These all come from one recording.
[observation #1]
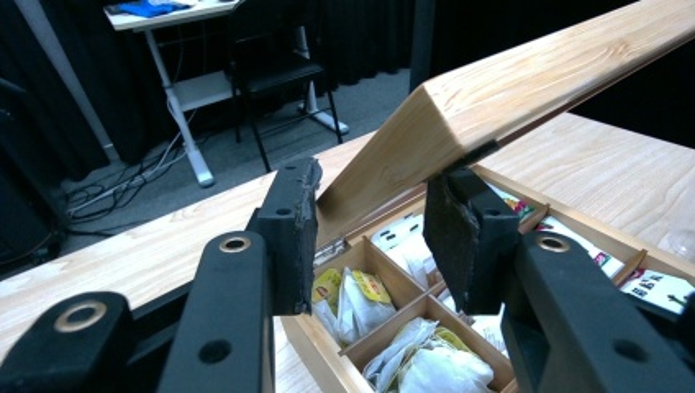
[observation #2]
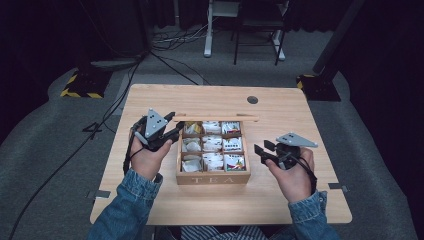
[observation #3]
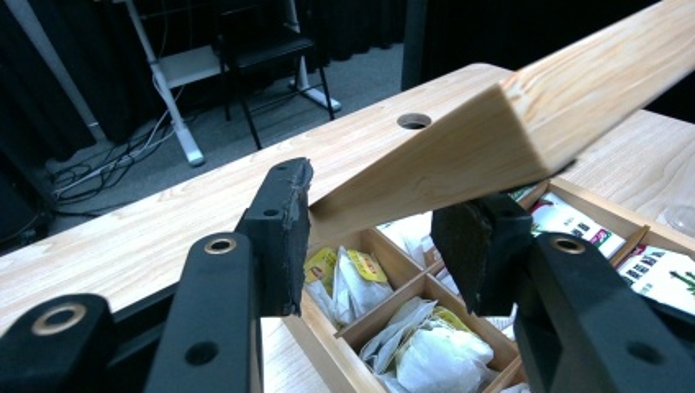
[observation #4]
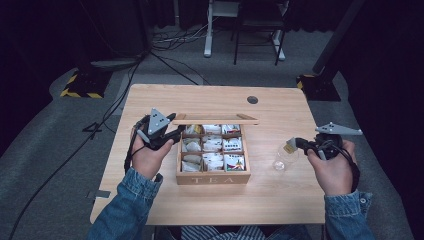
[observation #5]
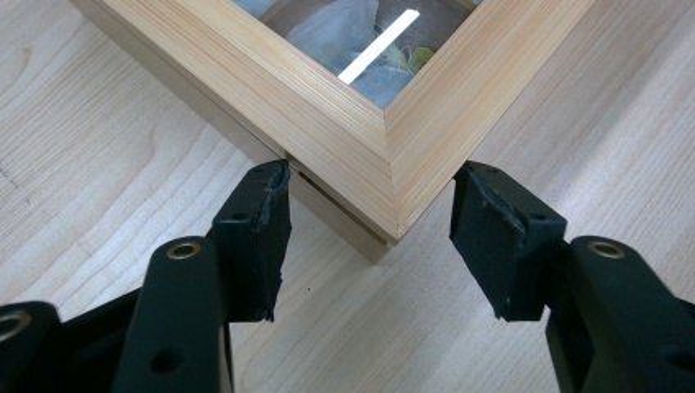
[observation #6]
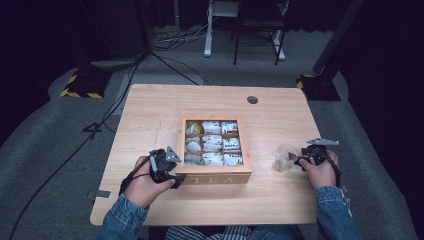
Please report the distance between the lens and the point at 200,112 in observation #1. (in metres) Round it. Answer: It's 2.1 metres away.
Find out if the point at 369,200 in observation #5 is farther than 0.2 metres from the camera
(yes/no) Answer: no
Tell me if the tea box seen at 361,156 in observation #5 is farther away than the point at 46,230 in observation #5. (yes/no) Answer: no
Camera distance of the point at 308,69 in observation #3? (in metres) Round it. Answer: Looks like 2.4 metres.
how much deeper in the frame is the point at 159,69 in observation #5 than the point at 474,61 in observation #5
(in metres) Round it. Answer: 0.1 metres.
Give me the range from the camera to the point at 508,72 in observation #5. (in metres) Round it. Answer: It's about 0.1 metres away.
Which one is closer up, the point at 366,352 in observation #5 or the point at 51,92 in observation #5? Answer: The point at 366,352 in observation #5, by the look of it.
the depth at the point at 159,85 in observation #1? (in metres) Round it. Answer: 1.9 metres from the camera.
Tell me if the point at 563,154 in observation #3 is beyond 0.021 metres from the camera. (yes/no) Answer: yes
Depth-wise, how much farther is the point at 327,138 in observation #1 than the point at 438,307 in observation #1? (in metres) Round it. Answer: 1.8 metres behind.
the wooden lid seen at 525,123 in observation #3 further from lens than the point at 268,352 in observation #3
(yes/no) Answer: no
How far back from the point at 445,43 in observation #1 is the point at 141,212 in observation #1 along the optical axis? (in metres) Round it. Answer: About 0.2 metres further away.
